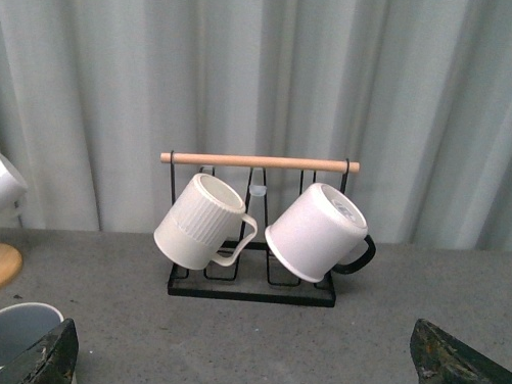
1. How far laterally do the gripper fingers have to travel to be aligned with the cup at (13, 337), in mm? Reply in plain English.
191 millimeters left, more or less.
